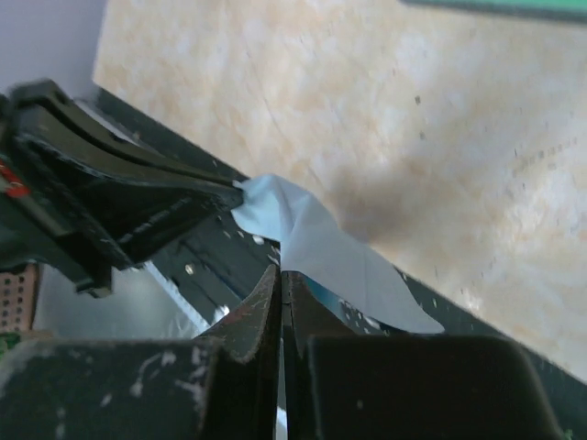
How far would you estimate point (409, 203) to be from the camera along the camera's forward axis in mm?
238

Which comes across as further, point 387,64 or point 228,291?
point 228,291

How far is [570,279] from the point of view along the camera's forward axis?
182 millimetres

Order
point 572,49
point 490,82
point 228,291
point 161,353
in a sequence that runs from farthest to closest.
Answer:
point 228,291, point 490,82, point 572,49, point 161,353

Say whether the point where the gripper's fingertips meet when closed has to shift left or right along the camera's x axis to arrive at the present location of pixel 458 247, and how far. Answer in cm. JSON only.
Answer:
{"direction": "right", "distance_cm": 10.4}

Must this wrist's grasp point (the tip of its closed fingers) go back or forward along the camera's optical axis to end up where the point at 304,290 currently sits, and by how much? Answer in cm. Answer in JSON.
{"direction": "back", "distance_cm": 3.7}

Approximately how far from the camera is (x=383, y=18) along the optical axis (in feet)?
0.818

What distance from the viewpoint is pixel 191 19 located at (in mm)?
399

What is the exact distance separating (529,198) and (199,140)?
1.017ft

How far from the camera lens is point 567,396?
18.5 cm

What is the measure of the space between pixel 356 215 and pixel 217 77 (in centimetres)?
21.7

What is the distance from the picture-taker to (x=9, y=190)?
0.148 meters

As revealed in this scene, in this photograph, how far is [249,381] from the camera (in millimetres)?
47

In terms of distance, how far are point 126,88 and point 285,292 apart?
1.634 ft

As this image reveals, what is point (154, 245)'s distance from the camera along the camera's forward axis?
219mm

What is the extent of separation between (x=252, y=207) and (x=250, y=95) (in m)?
0.154

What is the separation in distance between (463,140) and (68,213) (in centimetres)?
22.0

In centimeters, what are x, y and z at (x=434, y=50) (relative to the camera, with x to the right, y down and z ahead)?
(9.0, -11.0, 22.7)

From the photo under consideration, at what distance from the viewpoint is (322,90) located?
283 mm

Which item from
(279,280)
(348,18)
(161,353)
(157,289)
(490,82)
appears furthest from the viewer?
(157,289)

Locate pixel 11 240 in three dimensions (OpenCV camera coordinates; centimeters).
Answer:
(-13.5, 0.8, 17.1)

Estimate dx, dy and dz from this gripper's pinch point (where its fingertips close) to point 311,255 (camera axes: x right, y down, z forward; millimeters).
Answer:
(11, -6, 4)

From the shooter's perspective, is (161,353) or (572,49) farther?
(572,49)

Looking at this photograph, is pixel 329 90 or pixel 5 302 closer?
pixel 329 90

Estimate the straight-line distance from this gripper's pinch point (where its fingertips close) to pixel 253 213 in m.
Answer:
0.088

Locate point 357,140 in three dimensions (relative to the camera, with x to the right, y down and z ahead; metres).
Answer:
(0.047, -0.060, 0.263)

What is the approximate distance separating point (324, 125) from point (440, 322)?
0.165 m
